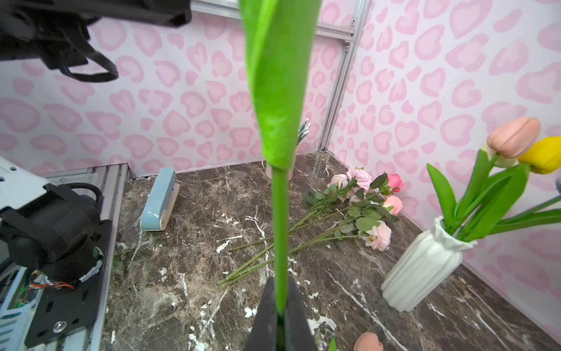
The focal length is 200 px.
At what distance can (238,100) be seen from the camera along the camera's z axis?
2.077ft

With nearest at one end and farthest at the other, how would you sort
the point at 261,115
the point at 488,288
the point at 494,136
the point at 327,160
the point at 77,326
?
the point at 261,115, the point at 494,136, the point at 77,326, the point at 488,288, the point at 327,160

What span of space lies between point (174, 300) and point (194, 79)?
0.501m

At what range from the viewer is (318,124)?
827mm

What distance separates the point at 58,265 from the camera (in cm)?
28.8

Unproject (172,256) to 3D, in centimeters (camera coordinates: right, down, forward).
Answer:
(-20.8, 14.8, 38.6)

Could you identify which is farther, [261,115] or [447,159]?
[447,159]

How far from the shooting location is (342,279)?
0.398 meters

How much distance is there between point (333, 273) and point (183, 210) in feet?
1.220

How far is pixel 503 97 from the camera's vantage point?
16.13 inches

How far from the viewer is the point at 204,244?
415 mm

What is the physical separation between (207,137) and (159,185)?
0.823 ft

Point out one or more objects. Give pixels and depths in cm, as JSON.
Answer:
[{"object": "white ribbed vase", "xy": [425, 267], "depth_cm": 30.2}, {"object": "light blue stapler", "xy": [159, 198], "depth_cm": 42.5}]

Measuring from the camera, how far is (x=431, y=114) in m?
0.524

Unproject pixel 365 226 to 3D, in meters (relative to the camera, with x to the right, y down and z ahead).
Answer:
(0.208, 0.112, 0.469)

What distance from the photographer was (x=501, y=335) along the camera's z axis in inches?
14.08

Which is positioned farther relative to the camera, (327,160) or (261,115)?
(327,160)

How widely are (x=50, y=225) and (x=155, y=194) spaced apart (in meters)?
0.183
